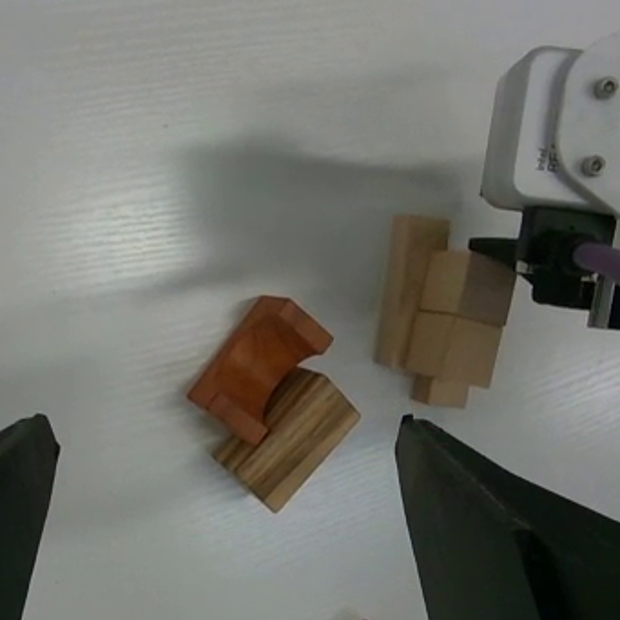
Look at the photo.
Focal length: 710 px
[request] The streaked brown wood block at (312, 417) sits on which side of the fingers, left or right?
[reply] right
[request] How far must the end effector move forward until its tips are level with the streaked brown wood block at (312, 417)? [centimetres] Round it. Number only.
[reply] 10
